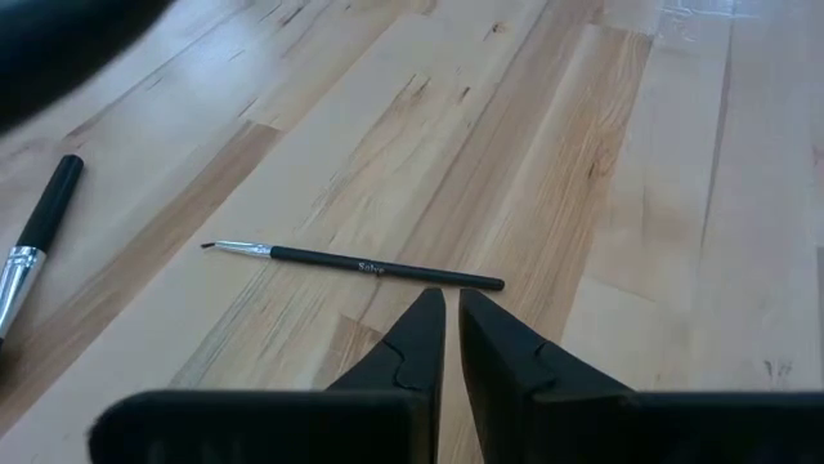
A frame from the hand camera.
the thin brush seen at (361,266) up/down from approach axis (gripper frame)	down 0.8 inches
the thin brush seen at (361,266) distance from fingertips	3.3 inches
